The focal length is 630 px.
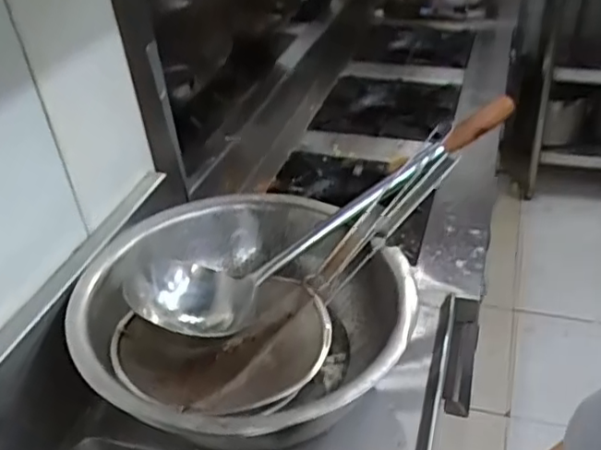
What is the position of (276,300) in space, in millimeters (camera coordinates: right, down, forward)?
(-28, 88, 735)

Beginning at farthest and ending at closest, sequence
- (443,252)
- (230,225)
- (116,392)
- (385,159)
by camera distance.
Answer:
(385,159)
(443,252)
(230,225)
(116,392)

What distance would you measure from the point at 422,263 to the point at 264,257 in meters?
0.303

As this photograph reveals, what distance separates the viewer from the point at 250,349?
72.9cm

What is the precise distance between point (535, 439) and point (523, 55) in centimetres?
130.9

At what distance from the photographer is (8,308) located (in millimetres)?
717

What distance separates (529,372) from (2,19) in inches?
60.42

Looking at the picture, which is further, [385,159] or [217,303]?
[385,159]

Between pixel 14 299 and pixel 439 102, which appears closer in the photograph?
pixel 14 299

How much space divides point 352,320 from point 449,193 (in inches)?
18.69

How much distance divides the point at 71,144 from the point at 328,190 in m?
0.628

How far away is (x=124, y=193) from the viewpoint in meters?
0.807

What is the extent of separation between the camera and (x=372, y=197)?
775 millimetres

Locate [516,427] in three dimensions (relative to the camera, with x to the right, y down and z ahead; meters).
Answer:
(0.550, 0.516, 1.583)

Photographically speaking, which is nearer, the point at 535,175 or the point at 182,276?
the point at 182,276

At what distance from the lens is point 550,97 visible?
213.8 centimetres

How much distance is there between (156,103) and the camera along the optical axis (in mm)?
815

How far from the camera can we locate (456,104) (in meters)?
1.490

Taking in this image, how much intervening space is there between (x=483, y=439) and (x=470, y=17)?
115.1 centimetres

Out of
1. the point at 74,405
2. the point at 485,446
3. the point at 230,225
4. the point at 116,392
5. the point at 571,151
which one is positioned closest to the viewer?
the point at 116,392

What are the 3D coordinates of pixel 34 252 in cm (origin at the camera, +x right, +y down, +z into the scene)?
(-29.7, 3.1, 71.4)

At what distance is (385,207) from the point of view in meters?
0.766

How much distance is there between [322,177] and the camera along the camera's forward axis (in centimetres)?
123.1
